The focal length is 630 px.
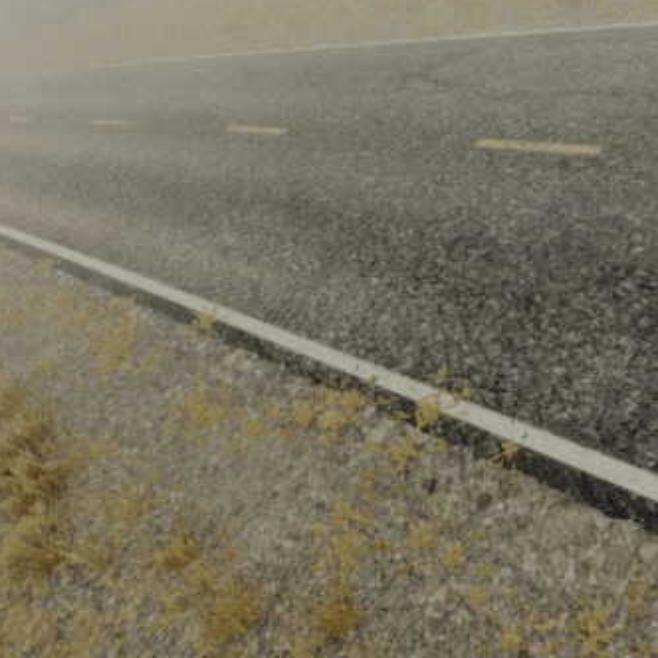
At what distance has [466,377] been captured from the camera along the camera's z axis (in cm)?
565

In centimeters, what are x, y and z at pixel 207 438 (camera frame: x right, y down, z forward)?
(-116, 101, 684)

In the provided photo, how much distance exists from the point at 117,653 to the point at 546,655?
3291mm

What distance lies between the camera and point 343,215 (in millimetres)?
8231

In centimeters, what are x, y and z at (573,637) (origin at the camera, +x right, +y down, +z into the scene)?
(155, 186, 418)

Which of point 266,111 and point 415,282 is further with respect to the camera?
point 266,111

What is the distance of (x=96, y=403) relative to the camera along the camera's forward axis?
8078 mm

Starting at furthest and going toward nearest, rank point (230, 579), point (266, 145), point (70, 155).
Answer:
point (70, 155), point (266, 145), point (230, 579)

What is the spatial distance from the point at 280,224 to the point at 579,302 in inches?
177

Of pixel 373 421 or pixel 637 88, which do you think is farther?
pixel 637 88

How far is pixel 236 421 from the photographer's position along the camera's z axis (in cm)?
683

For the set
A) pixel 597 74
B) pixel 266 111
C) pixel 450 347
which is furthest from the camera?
pixel 266 111

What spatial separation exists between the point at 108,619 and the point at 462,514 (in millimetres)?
3031

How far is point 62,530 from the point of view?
6.85 m

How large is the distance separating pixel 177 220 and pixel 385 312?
16.0 feet

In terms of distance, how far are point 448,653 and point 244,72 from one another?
13.4 metres

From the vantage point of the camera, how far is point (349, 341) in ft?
21.8

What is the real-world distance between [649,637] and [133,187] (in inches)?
420

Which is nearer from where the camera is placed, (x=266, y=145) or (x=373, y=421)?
(x=373, y=421)

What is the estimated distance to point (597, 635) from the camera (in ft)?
13.5

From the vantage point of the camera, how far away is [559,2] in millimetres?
10939

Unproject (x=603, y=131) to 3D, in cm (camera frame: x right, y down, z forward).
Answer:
(334, -239, 706)

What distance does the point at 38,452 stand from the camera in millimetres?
7758
